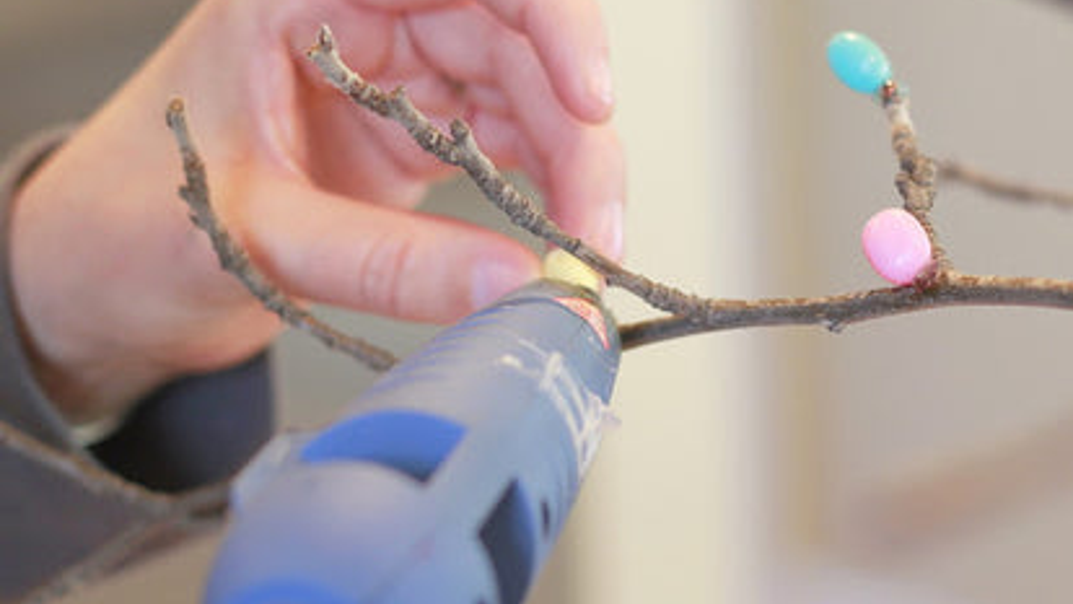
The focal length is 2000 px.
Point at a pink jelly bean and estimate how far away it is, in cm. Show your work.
Location: (898, 247)
Opposite edges: (877, 213), (916, 278)
Size in pixels = √((916 - 877)² + (278 - 213)²) = 76 px
True size ≈ 1.5 cm
Distance = focal length × true size / size in pixels = 2000 × 1.5 / 76 = 39.5 cm
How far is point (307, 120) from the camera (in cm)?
55.3
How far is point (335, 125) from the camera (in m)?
0.557
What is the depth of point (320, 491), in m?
0.342
